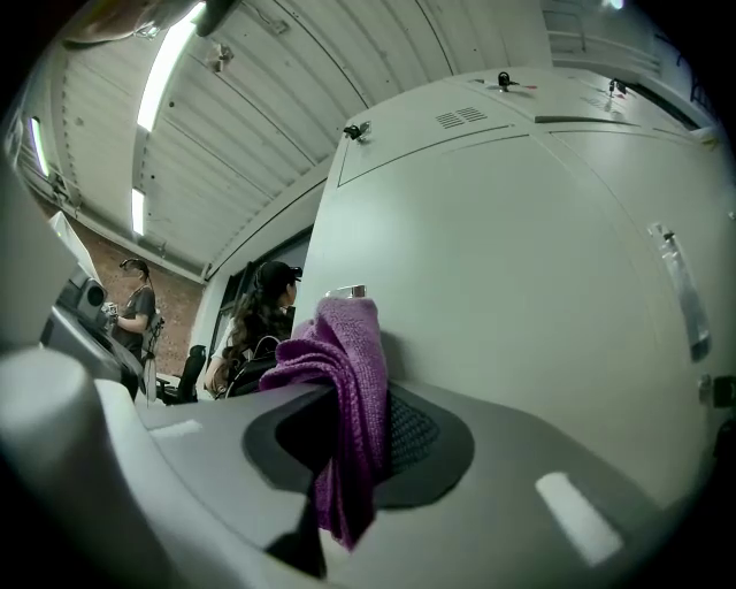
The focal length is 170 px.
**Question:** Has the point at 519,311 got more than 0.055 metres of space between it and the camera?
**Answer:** yes

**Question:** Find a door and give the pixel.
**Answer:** 518,264

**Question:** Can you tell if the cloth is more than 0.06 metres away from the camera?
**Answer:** yes

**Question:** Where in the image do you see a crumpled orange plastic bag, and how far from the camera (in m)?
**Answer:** I can't spot any crumpled orange plastic bag.

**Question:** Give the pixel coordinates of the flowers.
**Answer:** This photo doesn't show any flowers.

